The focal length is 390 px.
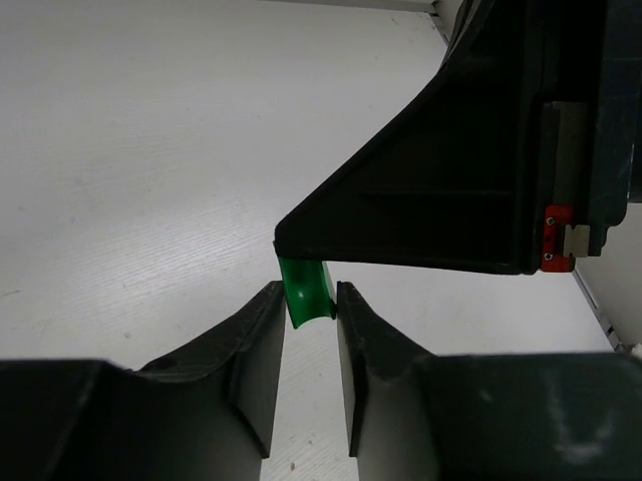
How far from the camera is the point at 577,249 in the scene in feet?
0.351

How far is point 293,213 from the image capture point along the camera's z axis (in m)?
0.141

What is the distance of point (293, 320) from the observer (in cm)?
14.2

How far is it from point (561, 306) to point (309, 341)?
17.62 inches

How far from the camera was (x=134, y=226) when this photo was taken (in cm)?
32.9

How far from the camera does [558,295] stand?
0.612 metres

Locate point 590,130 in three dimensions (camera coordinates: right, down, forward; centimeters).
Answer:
(7.1, -3.1, 10.4)

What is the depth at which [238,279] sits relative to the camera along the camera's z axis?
0.360 meters

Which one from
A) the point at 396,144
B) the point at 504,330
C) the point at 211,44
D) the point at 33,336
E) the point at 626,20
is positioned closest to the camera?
the point at 626,20

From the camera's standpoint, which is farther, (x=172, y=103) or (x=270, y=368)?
(x=172, y=103)

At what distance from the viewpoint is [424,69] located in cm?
63.3

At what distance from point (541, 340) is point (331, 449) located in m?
0.367

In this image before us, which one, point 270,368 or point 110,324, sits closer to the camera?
point 270,368

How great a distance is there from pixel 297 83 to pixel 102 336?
1.156 ft

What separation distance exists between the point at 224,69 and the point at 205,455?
0.445 m

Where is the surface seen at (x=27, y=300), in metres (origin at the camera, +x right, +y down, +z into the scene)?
(-0.211, 0.038, 0.276)

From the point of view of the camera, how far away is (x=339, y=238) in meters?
0.138
